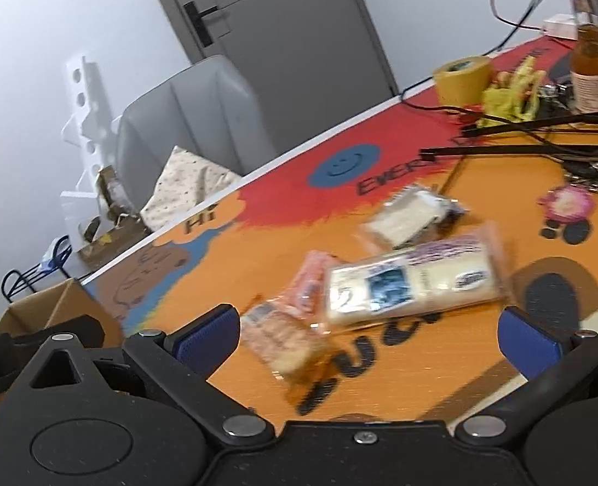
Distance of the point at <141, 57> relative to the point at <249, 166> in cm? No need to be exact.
111 centimetres
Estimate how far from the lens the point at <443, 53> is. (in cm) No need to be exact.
130 centimetres
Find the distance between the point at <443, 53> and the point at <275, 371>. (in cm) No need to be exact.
139 centimetres
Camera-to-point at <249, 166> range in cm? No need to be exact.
112 centimetres
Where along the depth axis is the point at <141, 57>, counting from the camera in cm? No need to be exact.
174 centimetres
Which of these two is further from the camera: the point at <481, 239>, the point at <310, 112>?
the point at <310, 112>
